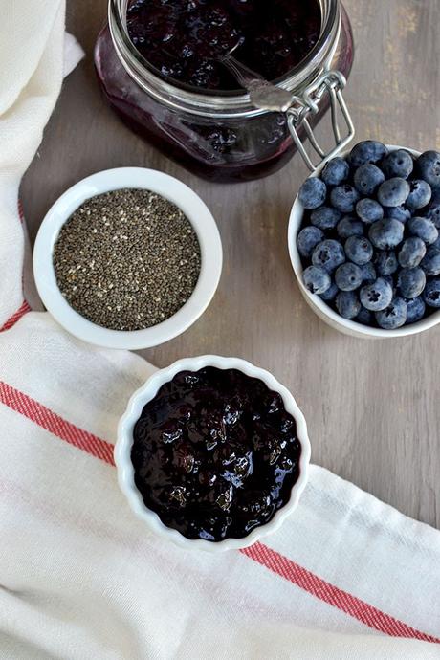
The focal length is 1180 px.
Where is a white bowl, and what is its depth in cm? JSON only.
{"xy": [128, 443], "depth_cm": 54.8}
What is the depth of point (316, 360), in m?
0.590
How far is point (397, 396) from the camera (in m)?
0.590
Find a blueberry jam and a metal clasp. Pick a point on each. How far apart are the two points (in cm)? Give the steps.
Blueberry jam: at (215, 453), depth ≈ 52.7 cm
Metal clasp: at (313, 107), depth ≈ 51.3 cm
Gap across the image ≈ 15.8 cm
Depth gap = 52.7 − 51.3 = 1.4 cm
Total distance = √(gap across the image² + depth gap²) = √(15.8² + 1.4²) = 15.9 cm
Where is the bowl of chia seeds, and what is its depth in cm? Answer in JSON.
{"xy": [127, 257], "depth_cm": 58.1}
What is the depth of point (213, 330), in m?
0.590
